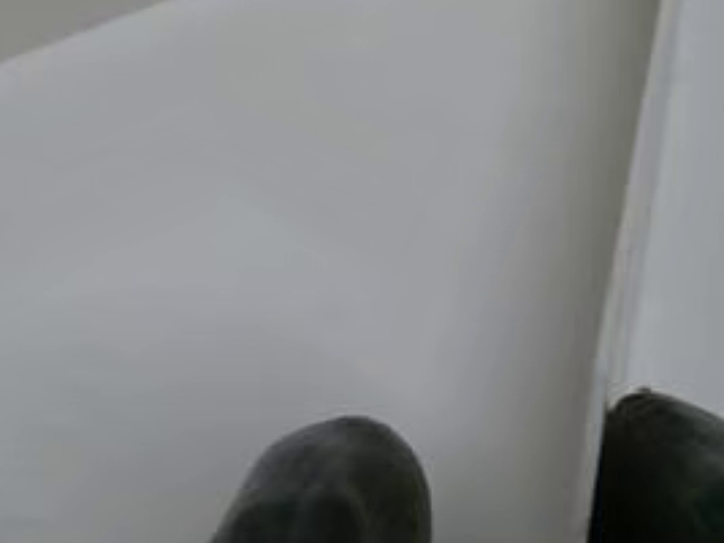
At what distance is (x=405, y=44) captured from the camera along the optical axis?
20.3cm

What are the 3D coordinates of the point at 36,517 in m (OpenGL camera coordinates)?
(-0.046, -0.035, -0.155)

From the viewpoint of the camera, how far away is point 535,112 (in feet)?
0.600

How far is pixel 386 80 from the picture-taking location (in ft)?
0.652

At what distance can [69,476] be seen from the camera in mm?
159

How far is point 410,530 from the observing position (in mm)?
84

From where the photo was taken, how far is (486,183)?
6.91 inches

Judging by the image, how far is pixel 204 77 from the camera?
8.34 inches

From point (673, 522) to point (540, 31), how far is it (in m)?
0.136

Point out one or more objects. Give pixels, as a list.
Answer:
- thin rib (608, 376)

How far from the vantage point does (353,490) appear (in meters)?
0.077

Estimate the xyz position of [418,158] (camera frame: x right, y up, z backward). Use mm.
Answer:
(10, 18, -184)
